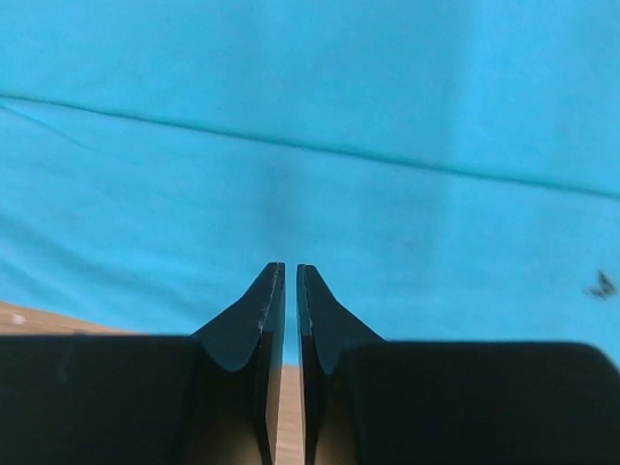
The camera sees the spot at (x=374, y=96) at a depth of 20 cm.
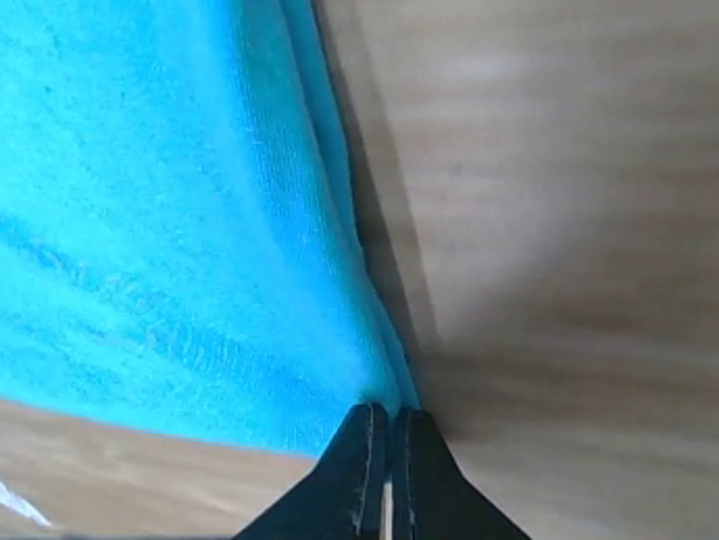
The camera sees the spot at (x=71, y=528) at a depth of 25 cm.
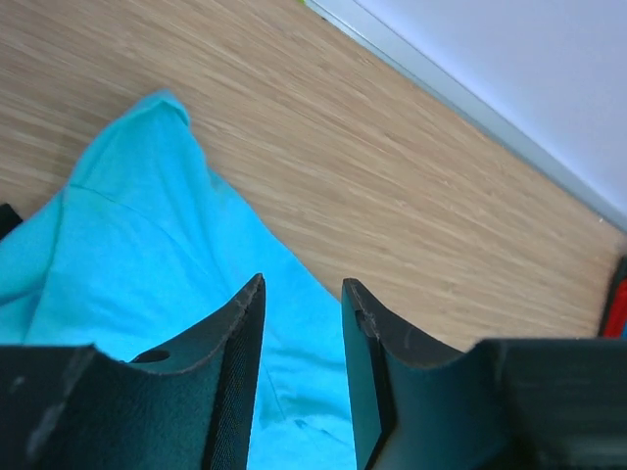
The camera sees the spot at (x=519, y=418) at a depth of 3 cm.
